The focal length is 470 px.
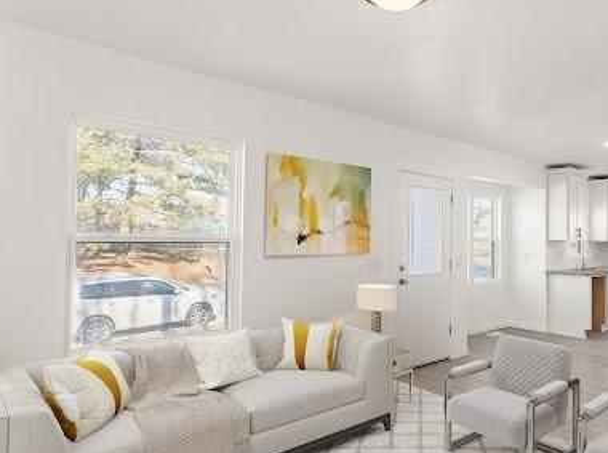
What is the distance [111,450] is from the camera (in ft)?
7.24

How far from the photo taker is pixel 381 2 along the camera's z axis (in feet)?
7.14

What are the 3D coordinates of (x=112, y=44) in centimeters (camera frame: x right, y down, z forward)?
(-116, -112, 310)

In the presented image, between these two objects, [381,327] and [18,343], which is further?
[381,327]

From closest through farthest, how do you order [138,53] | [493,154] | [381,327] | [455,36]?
[455,36] → [138,53] → [381,327] → [493,154]

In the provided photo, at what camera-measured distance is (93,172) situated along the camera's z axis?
3.17 m

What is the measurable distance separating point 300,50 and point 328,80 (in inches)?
22.7

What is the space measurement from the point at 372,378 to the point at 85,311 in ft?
6.39

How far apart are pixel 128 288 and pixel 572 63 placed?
3.32 m

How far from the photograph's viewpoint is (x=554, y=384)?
2.56 metres

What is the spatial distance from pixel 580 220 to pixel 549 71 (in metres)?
4.67

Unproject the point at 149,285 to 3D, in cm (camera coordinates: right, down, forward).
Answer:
(-106, 42, 335)

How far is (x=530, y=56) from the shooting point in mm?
2934

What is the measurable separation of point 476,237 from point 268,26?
4.99 metres

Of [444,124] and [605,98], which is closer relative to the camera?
[605,98]

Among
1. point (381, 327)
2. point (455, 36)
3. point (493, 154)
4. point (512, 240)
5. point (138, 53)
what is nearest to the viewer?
point (455, 36)

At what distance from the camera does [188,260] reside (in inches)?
138

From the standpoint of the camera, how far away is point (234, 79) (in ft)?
11.9

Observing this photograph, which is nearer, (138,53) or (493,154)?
(138,53)

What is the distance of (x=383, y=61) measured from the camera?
3.16 m

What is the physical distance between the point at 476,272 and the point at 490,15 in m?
4.87

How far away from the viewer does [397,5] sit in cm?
217

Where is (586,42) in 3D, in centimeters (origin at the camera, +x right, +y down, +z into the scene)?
(168, -109, 269)
